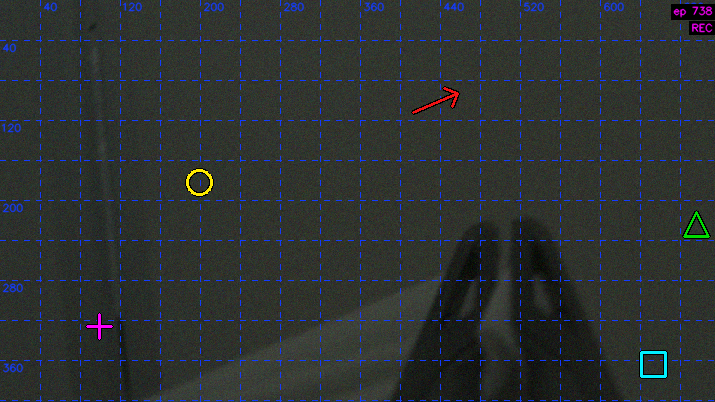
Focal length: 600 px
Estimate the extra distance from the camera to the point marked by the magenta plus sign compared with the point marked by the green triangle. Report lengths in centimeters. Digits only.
11.2

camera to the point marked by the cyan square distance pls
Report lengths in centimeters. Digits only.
49.7

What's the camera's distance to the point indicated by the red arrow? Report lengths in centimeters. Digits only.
57.0

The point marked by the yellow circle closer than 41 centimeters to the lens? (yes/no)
no

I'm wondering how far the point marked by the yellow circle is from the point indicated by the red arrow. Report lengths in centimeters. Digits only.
25.9

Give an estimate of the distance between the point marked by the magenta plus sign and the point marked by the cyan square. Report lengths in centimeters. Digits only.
50.7

